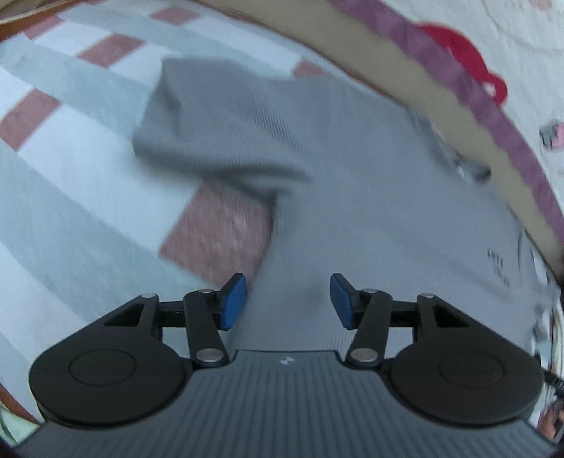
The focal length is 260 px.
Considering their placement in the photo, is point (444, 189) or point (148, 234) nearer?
point (148, 234)

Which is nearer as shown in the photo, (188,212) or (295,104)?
(188,212)

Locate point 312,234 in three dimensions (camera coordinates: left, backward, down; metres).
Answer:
(-0.021, -0.205, 0.012)

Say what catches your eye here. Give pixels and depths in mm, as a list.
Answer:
- checked rug (63, 197): 149 mm

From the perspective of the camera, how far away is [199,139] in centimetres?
18.5

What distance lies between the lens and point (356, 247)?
0.217m

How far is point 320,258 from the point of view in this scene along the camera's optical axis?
0.197m

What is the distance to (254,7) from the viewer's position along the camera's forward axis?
32.3 cm

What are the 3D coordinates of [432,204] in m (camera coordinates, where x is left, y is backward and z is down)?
(-0.185, -0.296, -0.018)

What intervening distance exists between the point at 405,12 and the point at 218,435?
435 mm

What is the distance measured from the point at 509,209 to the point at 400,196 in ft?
1.326

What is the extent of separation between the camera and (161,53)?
248 millimetres

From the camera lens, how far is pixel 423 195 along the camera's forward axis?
29.4 centimetres

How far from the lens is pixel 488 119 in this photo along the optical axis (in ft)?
1.053

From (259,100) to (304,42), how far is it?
0.761ft

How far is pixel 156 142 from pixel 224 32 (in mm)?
251

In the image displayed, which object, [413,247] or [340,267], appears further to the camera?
[413,247]

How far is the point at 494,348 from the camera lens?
0.168 feet
